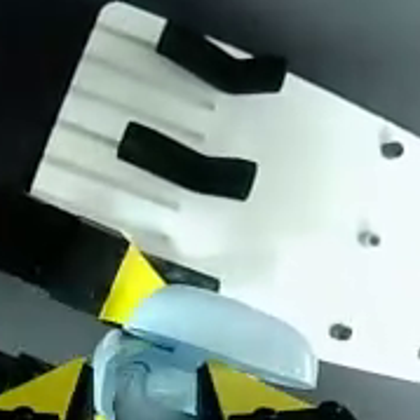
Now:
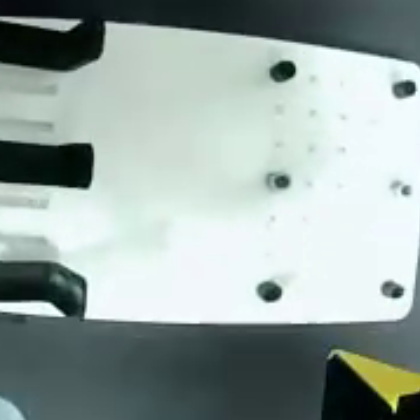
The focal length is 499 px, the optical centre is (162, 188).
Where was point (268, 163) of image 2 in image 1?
[364, 222]
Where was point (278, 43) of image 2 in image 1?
[387, 123]
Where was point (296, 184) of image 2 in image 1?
[382, 246]
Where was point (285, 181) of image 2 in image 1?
[375, 242]
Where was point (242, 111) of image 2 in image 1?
[355, 173]
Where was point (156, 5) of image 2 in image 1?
[300, 60]
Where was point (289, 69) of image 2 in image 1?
[398, 149]
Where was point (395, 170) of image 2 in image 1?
out of view
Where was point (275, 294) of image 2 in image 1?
[345, 335]
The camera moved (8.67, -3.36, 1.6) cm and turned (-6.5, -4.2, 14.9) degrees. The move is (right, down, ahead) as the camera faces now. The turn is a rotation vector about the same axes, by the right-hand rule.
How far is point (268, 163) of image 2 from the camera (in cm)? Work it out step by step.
In image 1: (364, 222)
Lens distortion: too large to triangulate
Depth by eye ≈ 26.6 cm
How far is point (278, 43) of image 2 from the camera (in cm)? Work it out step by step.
In image 1: (387, 123)
Lens distortion: too large to triangulate
Depth by eye ≈ 26.6 cm
